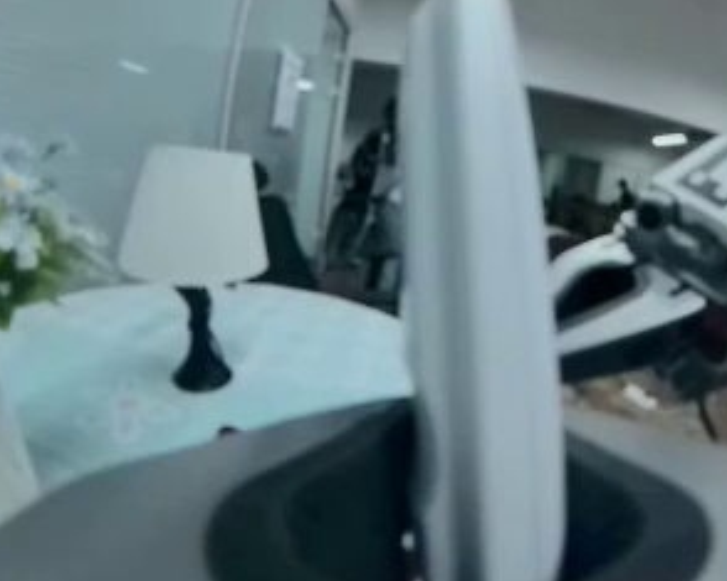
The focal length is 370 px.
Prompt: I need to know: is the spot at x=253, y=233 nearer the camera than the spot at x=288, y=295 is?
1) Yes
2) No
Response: 1)

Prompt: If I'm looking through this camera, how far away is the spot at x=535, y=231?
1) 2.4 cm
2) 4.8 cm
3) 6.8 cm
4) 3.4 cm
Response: 3)

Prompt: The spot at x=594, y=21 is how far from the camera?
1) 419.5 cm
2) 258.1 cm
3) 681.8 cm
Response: 2)

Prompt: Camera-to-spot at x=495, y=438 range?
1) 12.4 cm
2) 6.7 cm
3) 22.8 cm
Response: 2)

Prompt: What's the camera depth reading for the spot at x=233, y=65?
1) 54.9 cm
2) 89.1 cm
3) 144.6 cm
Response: 3)

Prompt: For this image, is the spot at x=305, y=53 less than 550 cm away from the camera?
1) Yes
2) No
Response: 1)

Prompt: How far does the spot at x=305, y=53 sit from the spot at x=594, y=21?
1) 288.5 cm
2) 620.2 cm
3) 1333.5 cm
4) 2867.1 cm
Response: 1)

